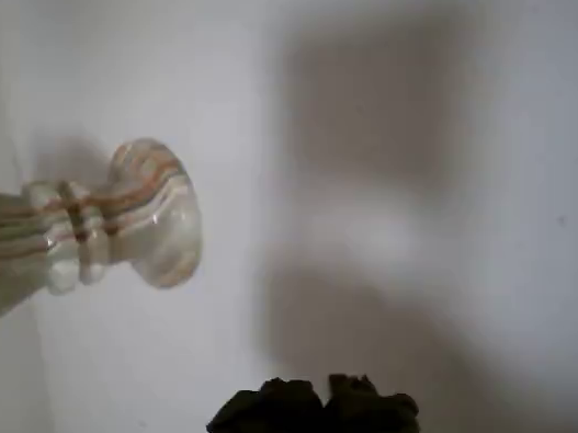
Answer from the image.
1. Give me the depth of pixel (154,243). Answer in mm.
Around 114 mm.
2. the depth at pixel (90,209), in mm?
Around 100 mm.
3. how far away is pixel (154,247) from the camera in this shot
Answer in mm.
Around 115 mm.
